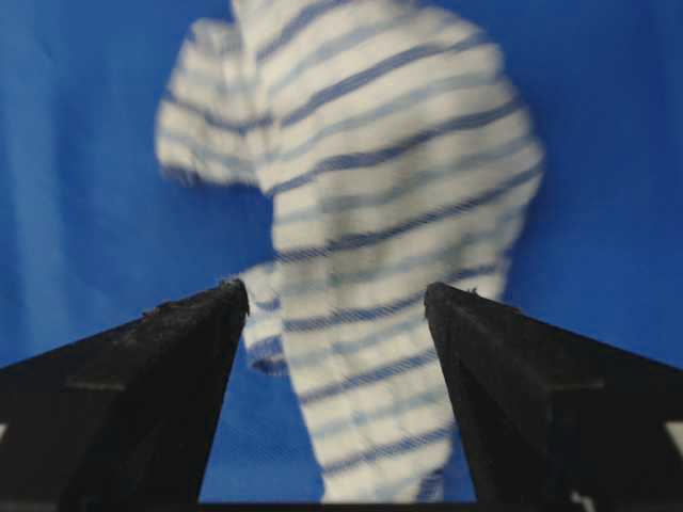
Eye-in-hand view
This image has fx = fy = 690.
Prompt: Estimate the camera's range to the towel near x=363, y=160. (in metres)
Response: 0.202 metres

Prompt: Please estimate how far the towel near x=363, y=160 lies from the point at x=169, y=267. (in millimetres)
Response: 100 millimetres

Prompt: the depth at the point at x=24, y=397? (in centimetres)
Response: 8.2 centimetres

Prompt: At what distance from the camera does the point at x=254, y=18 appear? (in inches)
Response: 9.0 inches

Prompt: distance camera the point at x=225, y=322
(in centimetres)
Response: 14.3 centimetres

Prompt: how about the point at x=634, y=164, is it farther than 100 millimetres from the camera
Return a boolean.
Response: True

